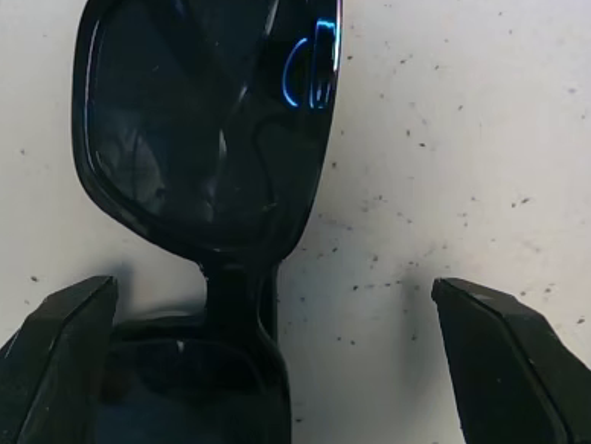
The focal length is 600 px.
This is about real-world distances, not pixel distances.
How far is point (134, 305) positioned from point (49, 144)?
42mm

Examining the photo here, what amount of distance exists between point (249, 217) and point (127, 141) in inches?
1.11

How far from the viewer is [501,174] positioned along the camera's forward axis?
0.151m

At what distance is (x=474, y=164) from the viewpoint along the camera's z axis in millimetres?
149

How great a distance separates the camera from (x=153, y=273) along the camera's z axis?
13.7 centimetres

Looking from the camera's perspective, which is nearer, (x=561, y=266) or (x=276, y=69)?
(x=276, y=69)

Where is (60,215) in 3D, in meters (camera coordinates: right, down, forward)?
(-0.052, -0.001, 0.128)

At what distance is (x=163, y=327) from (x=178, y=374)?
0.011m

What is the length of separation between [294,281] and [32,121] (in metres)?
0.071

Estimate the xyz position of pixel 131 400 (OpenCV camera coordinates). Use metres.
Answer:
(-0.037, 0.040, 0.130)

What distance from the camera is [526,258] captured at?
0.524 ft

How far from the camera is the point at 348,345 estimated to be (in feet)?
0.511

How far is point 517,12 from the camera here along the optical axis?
0.460 ft

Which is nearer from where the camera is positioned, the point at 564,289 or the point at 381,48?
the point at 381,48

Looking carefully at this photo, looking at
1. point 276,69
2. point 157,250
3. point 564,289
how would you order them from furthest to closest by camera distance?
1. point 564,289
2. point 157,250
3. point 276,69

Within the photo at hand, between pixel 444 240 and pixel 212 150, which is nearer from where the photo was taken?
pixel 212 150

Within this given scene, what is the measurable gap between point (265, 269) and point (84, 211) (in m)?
0.043

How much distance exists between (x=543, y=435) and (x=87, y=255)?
9.6 centimetres

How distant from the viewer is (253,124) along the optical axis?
11.5 cm

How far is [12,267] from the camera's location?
12.9cm

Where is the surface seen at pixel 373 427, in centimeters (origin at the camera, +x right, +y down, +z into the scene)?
(2.1, 5.6, 16.5)

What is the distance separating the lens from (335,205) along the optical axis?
144 millimetres

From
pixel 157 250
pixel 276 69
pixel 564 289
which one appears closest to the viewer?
pixel 276 69
